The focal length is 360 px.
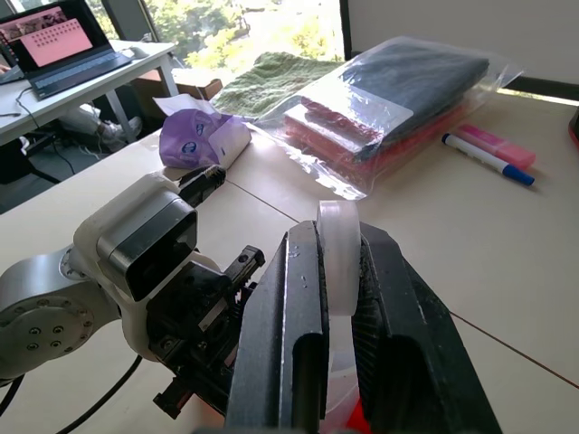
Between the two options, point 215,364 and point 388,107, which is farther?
point 388,107

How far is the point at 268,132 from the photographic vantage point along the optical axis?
0.570 meters

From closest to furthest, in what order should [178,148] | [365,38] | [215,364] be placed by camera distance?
[215,364], [178,148], [365,38]

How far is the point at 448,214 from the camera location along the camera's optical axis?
0.391m

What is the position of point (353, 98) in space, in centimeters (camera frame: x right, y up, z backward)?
(9.3, 16.4, -49.3)

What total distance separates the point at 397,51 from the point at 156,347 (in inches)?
22.00

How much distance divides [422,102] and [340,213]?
0.429m

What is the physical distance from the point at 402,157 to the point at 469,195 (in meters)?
0.099

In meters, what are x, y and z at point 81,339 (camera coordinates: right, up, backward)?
(-0.131, -0.079, -0.227)

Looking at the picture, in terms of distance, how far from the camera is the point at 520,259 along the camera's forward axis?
1.086 ft

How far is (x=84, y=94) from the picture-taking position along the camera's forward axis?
1.184m

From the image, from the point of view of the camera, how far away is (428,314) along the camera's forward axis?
66 millimetres

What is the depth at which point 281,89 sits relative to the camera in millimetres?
713

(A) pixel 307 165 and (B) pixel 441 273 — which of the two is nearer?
(B) pixel 441 273

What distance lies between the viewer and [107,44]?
1.391 m

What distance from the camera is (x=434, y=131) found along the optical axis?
0.484m

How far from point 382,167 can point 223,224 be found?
213 mm

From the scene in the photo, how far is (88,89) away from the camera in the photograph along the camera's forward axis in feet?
3.891

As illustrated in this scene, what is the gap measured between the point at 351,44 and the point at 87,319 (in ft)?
3.282

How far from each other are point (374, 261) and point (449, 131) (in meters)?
0.479

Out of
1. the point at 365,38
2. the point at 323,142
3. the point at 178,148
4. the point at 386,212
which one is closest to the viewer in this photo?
the point at 386,212

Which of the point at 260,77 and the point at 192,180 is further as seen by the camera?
the point at 260,77

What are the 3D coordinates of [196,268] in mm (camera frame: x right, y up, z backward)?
(-52, -31, -209)
